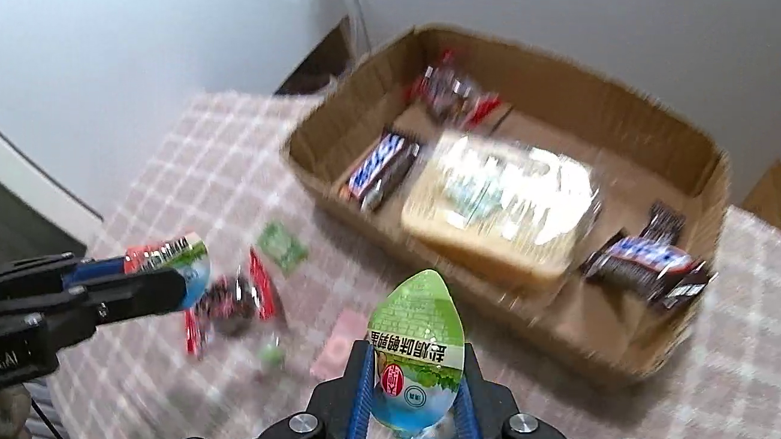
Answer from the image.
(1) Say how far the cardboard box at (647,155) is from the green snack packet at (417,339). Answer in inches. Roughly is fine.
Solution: About 9 in.
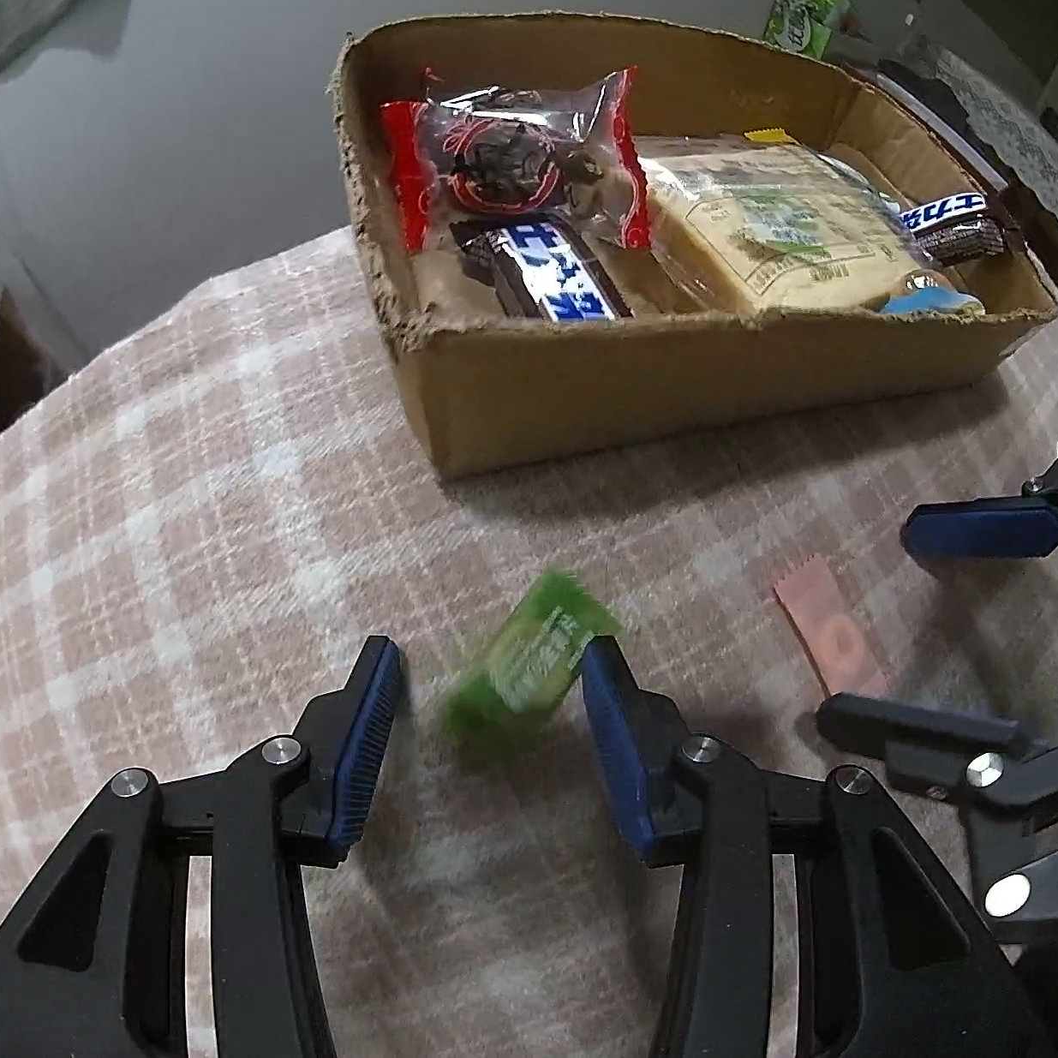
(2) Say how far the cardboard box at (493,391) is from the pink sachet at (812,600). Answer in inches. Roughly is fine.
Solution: About 4 in.
